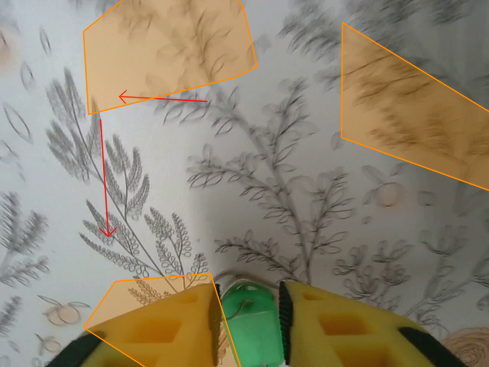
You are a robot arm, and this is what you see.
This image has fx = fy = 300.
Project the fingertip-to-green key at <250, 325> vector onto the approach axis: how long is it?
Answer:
1.3 cm
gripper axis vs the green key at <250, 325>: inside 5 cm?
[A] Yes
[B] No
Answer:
A
